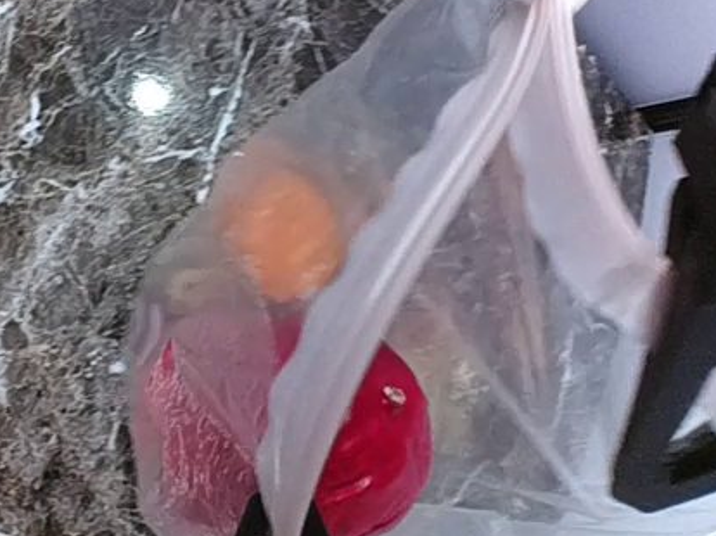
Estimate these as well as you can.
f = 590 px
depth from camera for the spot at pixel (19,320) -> I'd estimate 11.2 in.
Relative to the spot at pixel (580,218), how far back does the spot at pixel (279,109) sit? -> My estimate is 10.9 in.
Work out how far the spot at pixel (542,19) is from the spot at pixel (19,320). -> Around 11.7 in, point to point.
